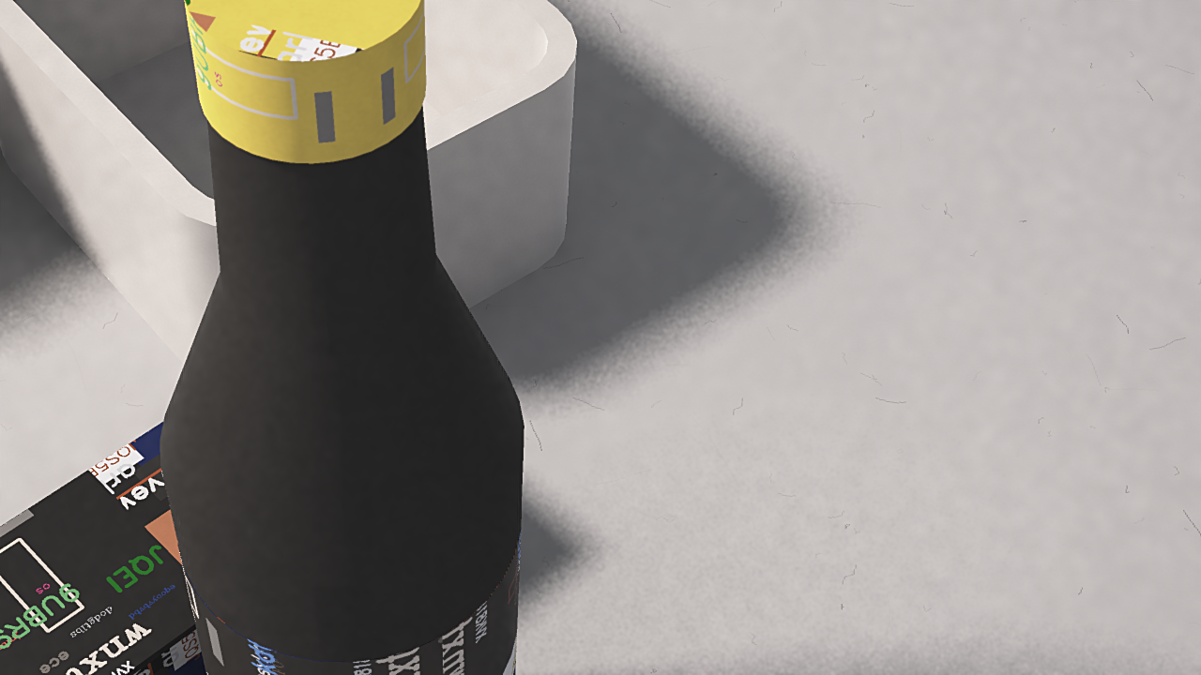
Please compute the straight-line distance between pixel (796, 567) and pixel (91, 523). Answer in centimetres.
17.2 cm.

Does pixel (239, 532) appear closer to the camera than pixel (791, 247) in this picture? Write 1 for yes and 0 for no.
1

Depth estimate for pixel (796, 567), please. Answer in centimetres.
44.5 cm.

